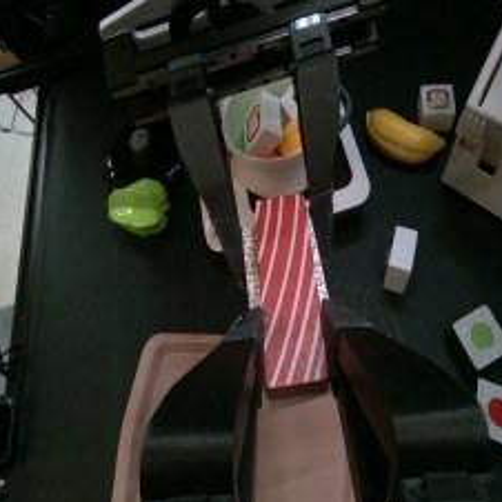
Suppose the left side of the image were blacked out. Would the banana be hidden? no
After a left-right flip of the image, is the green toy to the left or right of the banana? right
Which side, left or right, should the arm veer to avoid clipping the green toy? right
